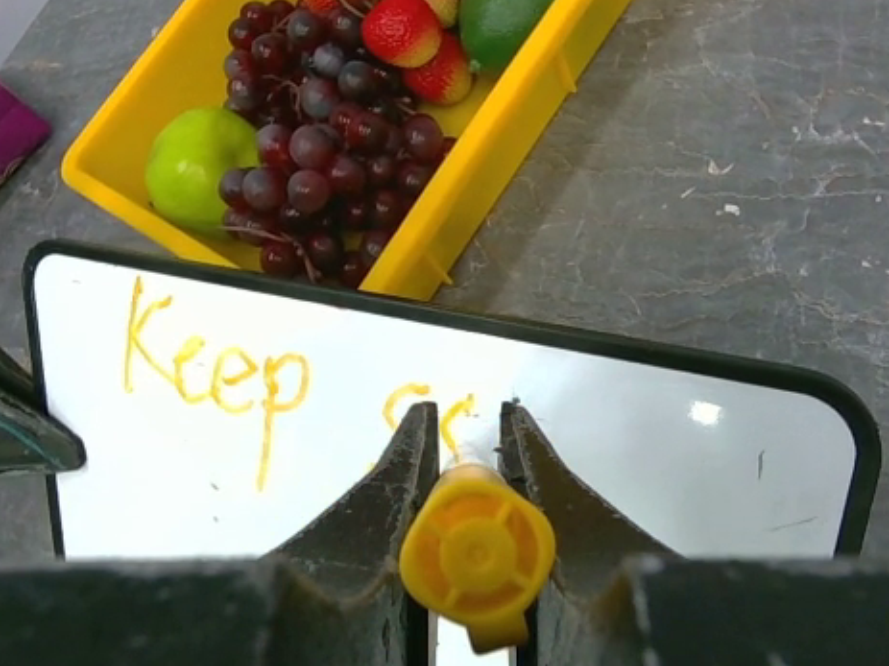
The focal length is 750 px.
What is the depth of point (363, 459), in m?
0.243
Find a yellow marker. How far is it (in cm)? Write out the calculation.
Pixel: (479, 544)
Edges: (437, 613), (531, 504)
Size in the image = sqrt((531 - 437)^2 + (613 - 504)^2) = 144 px
Physical size: about 1.5 cm
Depth = focal length * physical size / size in the image = 750 * 1.5 / 144 = 7.8 cm
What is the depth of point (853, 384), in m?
0.311
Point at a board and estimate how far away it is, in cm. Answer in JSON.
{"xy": [227, 398], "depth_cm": 26.0}
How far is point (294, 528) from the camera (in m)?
0.263
